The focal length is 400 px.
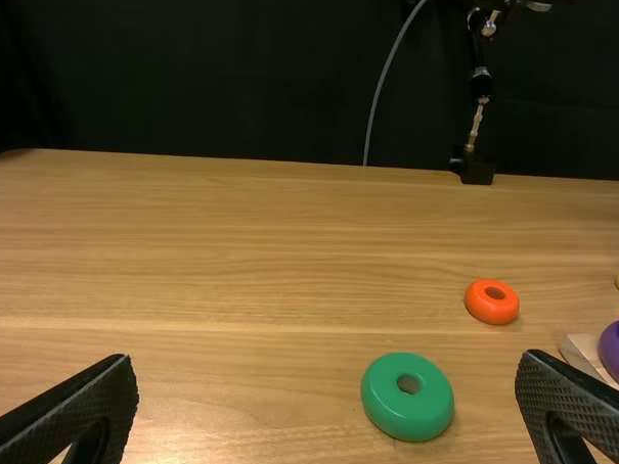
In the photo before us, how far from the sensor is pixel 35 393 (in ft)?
0.813

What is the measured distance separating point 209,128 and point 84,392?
26.12 inches

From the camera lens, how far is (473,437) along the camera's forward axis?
9.36 inches

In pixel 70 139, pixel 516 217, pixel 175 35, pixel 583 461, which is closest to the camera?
pixel 583 461

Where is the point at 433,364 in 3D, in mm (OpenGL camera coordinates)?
(81, -87, -261)

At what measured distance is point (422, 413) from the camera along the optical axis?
0.228 meters

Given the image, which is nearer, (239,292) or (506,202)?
(239,292)

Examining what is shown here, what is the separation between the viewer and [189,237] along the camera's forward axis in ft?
1.350

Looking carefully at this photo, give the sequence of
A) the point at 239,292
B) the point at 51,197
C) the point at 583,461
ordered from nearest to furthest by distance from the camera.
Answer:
1. the point at 583,461
2. the point at 239,292
3. the point at 51,197

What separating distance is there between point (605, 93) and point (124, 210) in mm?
775

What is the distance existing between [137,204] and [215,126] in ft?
0.885

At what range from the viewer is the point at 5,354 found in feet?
0.893

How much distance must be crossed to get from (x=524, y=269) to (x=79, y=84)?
2.272 ft

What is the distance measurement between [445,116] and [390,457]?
592 millimetres

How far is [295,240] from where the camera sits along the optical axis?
418 mm

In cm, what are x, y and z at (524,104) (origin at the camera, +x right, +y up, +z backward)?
(37.0, 22.0, -67.5)

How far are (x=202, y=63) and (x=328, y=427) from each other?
579 mm

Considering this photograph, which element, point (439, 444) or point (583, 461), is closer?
point (583, 461)

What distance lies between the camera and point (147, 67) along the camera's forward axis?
63.4 centimetres

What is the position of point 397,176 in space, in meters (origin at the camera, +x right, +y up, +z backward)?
(0.130, 0.082, -0.589)

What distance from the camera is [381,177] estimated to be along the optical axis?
0.581m

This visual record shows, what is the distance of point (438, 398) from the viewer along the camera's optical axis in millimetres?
237

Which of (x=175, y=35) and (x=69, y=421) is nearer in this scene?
(x=69, y=421)
